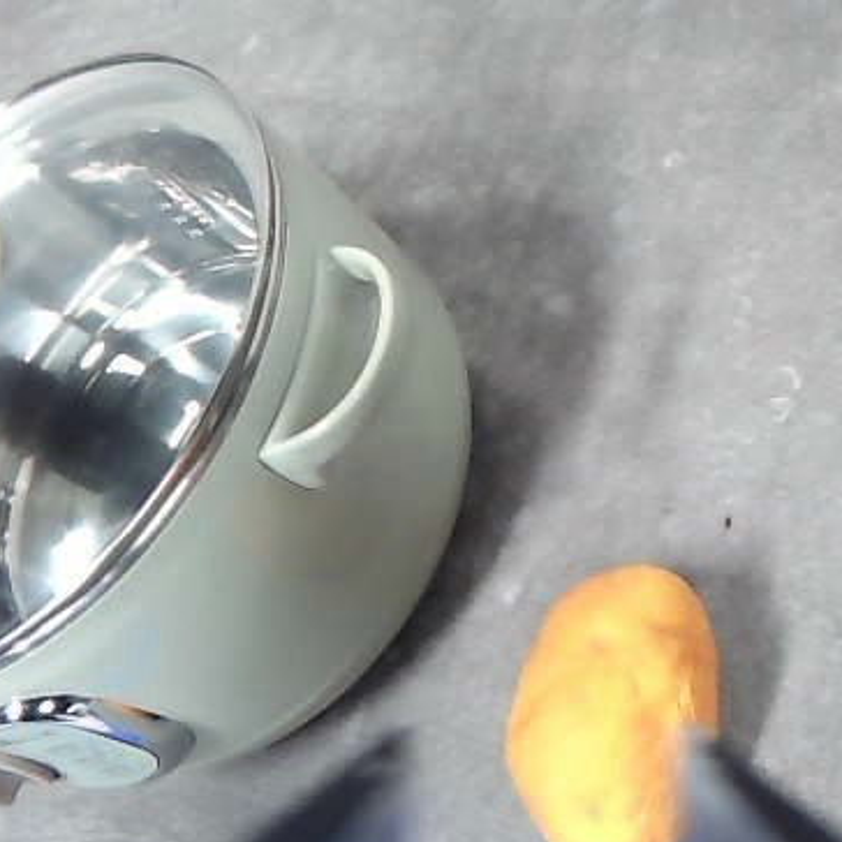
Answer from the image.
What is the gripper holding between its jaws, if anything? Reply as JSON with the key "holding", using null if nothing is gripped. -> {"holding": null}
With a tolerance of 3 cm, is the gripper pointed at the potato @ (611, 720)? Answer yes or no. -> no
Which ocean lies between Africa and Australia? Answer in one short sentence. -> The Indian Ocean lies between Africa and Australia.
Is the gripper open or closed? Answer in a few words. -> The gripper is open.
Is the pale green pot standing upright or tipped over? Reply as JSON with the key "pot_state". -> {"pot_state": "upright"}
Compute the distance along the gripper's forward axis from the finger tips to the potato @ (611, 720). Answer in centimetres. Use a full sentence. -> The fingertips would come level with the potato @ (611, 720) after a forward move of 14.0 cm.
